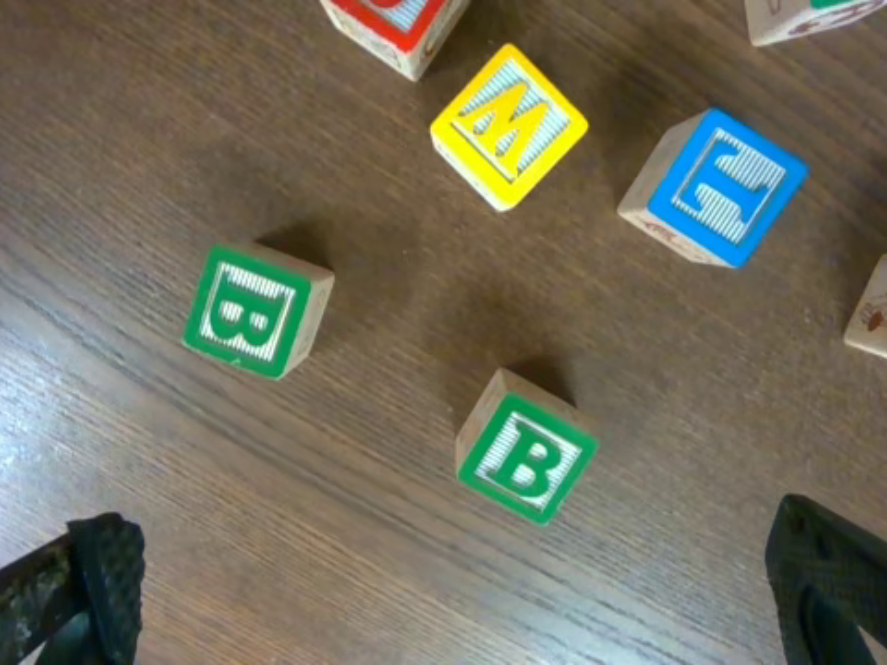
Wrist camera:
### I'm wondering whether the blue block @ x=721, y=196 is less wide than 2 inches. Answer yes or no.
Yes.

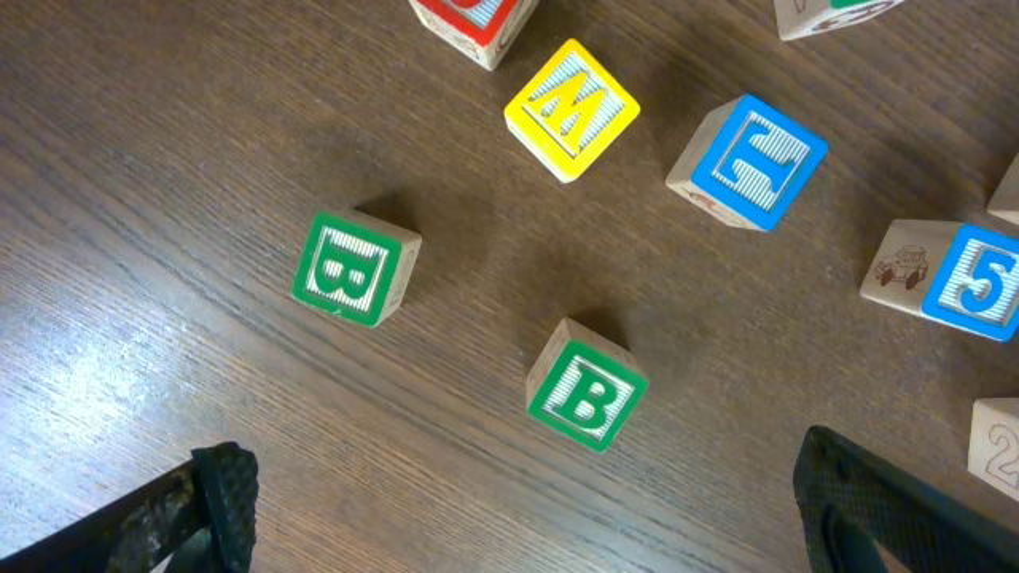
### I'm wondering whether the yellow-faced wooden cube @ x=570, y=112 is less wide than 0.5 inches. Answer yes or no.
No.

